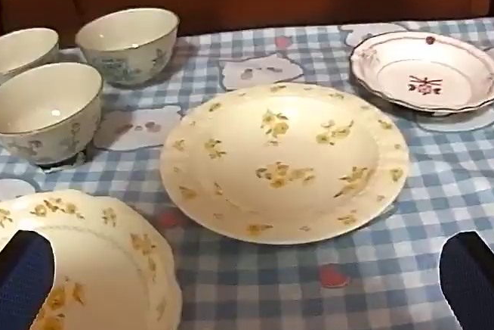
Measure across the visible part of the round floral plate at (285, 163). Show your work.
Real size ~ 20.4 cm
Opposite edges: (161, 163), (408, 163)
Size in the image = 408 - 161 = 247 px
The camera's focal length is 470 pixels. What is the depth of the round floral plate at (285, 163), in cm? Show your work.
Distance from the camera = focal length * real size / size in the image = 470 * 20.4 / 247 = 38.8 cm
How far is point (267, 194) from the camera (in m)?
0.38
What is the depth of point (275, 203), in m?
0.37
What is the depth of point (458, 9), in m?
0.63
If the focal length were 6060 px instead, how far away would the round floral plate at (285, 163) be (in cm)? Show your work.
Distance from the camera = focal length * real size / size in the image = 6060 * 20.4 / 247 = 500.5 cm
